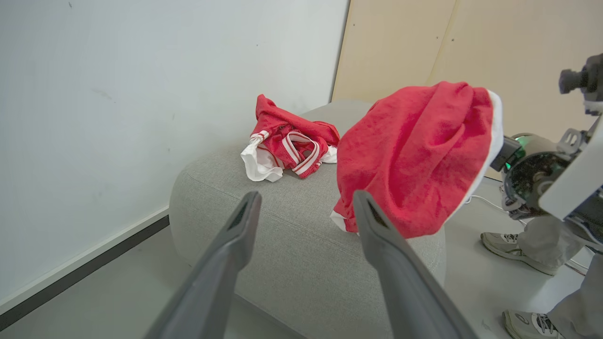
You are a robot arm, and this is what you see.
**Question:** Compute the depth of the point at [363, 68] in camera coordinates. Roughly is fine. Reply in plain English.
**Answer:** The estimated depth of the point at [363, 68] from the camera is 1.29 meters.

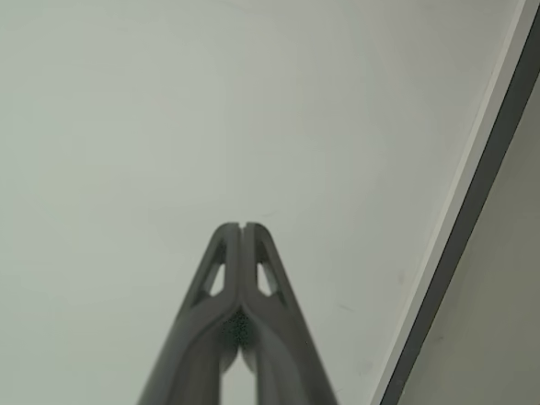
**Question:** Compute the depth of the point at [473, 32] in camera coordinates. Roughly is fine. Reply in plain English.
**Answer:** The estimated depth of the point at [473, 32] from the camera is 0.63 meters.

